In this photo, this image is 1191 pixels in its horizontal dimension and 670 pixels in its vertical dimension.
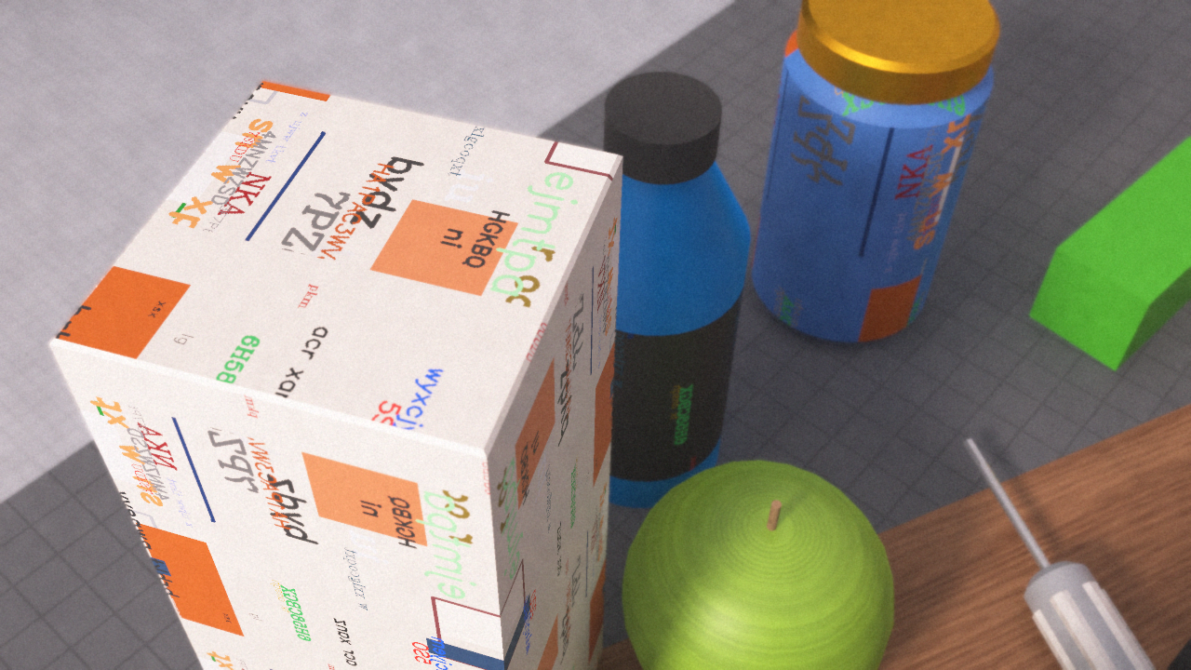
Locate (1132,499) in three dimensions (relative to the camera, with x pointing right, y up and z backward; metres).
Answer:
(0.177, -0.054, -0.404)

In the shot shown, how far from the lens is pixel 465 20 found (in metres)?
1.74

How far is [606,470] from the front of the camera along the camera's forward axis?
290 millimetres

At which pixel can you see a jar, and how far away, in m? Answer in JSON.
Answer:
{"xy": [869, 159], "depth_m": 0.380}

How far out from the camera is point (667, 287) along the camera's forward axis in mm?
325

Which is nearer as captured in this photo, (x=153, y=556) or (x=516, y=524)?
(x=516, y=524)

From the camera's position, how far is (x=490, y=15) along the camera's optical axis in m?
1.75

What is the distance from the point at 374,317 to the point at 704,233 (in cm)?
14.6

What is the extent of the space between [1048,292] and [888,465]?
95 mm

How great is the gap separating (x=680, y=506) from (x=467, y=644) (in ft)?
0.37

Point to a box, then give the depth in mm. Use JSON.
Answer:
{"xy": [367, 390], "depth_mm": 185}

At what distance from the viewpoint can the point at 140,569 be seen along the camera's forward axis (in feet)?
1.25

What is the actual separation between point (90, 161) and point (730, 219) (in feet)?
4.53

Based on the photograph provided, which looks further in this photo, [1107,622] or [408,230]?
[1107,622]

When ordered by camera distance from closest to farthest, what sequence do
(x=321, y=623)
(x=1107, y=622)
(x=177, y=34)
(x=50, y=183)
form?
(x=321, y=623) → (x=1107, y=622) → (x=50, y=183) → (x=177, y=34)

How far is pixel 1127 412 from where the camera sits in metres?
0.43

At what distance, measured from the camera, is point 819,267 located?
41.9 centimetres

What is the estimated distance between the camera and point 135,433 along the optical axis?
0.20 metres

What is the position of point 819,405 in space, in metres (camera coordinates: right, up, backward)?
(0.078, -0.025, -0.430)
